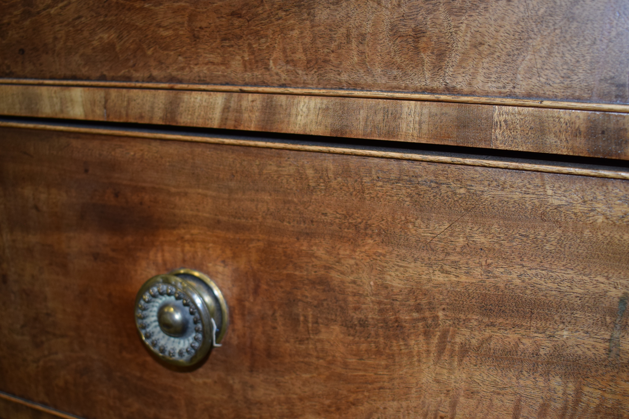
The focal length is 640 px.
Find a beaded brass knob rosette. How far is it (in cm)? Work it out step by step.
Pixel: (181, 316)
Opposite edges: (170, 272), (192, 364)
Apparent span = √((192 − 170)² + (364 − 272)²) = 95 px
Physical span ≈ 4.0 cm
Distance from the camera = focal length × physical span / apparent span = 640 × 4.0 / 95 = 26.9 cm
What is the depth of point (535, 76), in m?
0.213
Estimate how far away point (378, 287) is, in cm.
24.5
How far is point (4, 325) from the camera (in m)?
0.328
